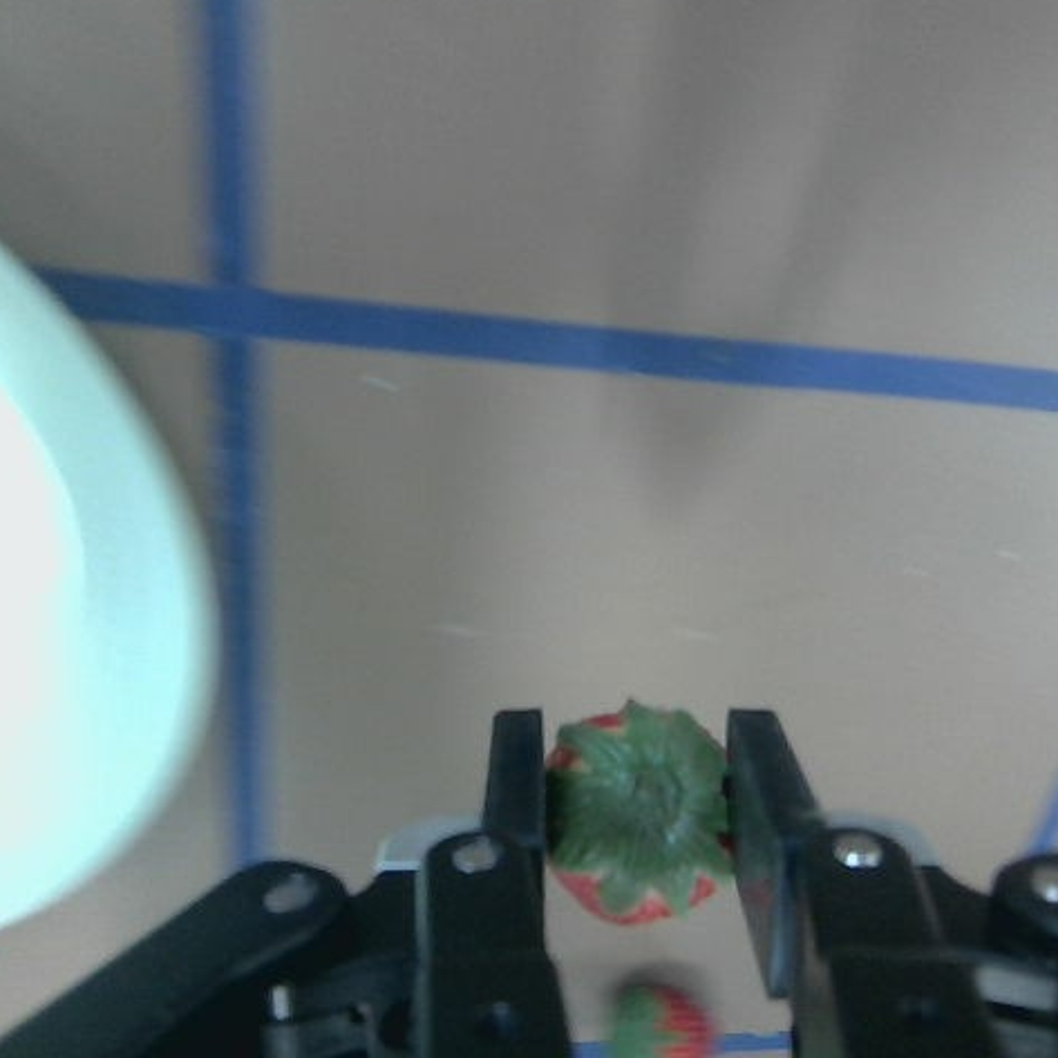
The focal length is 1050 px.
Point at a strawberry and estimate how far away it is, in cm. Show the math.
Location: (638, 772)
Edge pixels: (630, 701), (643, 922)
Span in pixels = sqrt((643 - 630)^2 + (922 - 701)^2) = 221 px
Real span: about 3.2 cm
Depth = focal length * real span / span in pixels = 1050 * 3.2 / 221 = 15.2 cm
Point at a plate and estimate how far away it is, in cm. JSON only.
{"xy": [25, 631], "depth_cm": 22.1}
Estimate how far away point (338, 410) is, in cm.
21.8
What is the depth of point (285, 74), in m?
0.186
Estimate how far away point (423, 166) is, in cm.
19.7
